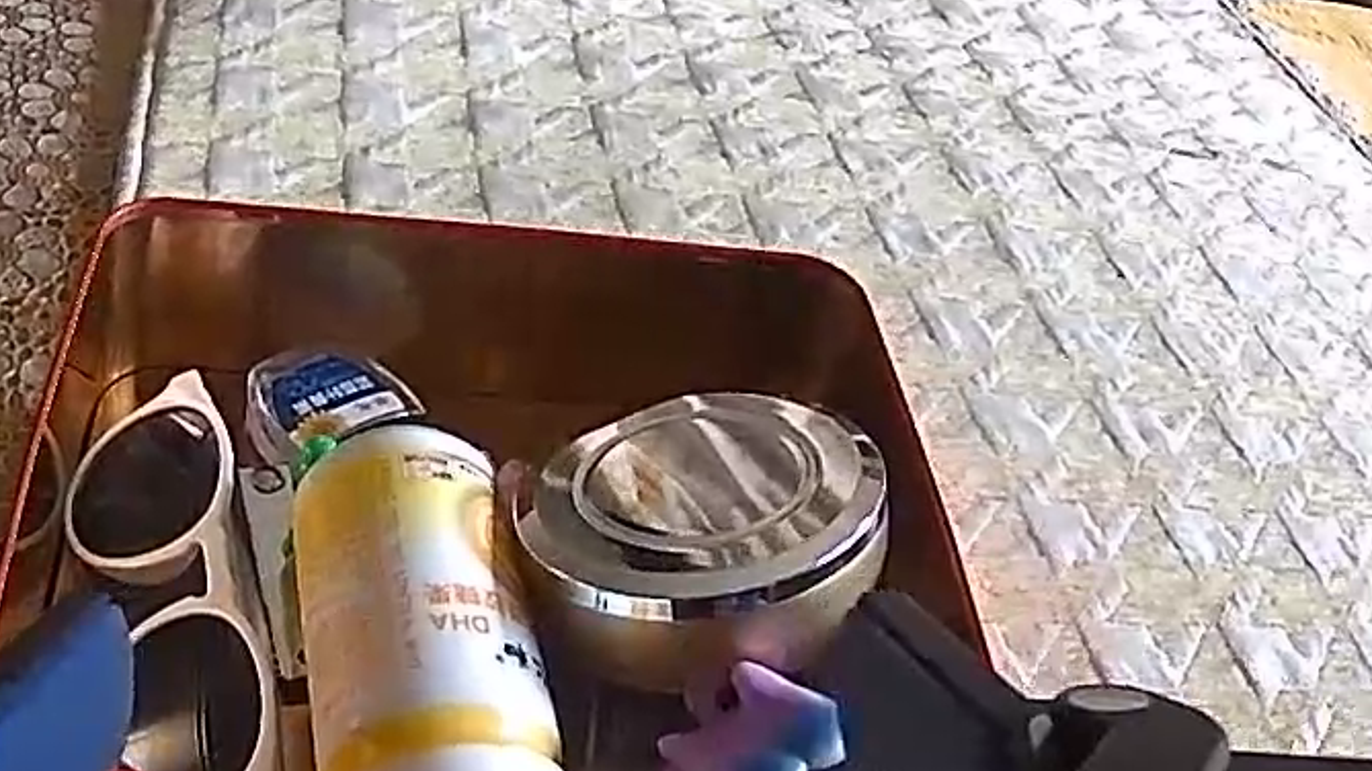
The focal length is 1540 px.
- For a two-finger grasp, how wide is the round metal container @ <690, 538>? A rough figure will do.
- About 0.07 m
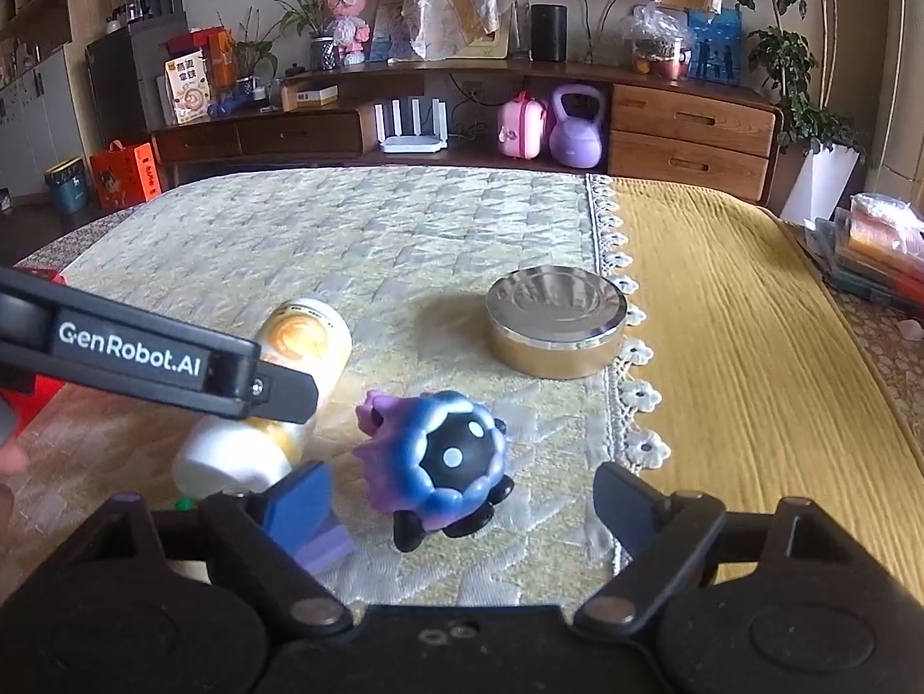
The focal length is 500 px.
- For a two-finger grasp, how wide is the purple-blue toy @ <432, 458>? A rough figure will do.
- About 0.05 m
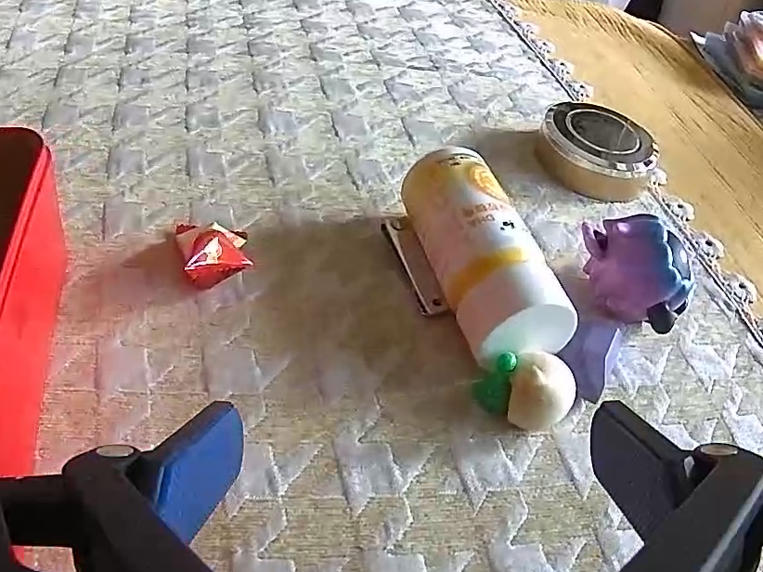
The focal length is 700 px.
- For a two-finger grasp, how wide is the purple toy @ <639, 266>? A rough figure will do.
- About 0.05 m
